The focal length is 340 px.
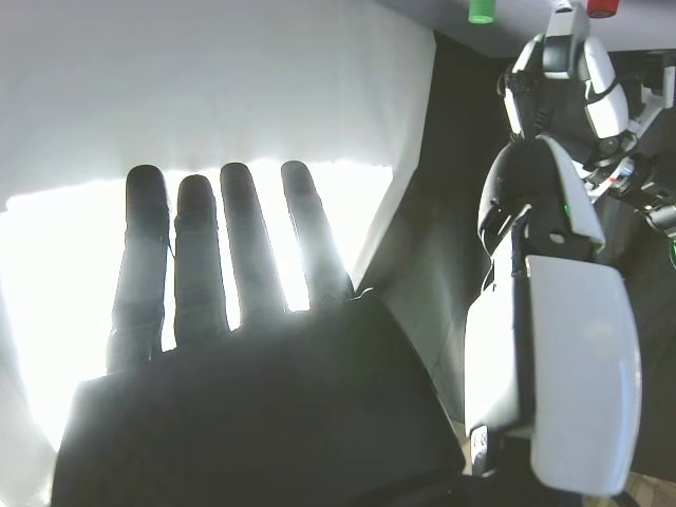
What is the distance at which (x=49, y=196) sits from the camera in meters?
0.207

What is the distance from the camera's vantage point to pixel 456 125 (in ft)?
1.829

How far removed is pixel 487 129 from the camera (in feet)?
1.921

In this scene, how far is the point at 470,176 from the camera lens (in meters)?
0.606

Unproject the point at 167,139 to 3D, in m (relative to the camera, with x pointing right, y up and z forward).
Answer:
(-0.128, 0.098, 0.246)

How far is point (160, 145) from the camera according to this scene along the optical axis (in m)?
0.243

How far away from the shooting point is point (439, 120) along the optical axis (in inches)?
21.51

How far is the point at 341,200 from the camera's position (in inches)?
17.92

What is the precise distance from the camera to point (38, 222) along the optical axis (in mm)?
210

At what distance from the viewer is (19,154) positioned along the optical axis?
0.607 feet
